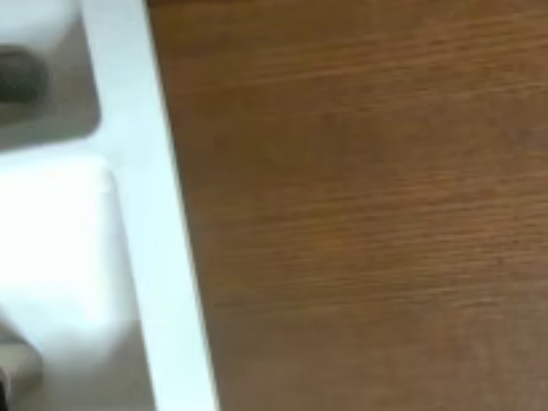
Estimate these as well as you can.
Q: Say whether the point at <538, 121> is located less than 20 cm from the camera that shot this.
A: No
Q: Say whether the point at <538, 97> is located less than 10 cm from the camera that shot this.
A: No
Q: Say whether the point at <503, 244> is located less than 50 cm from the camera that shot this.
A: Yes
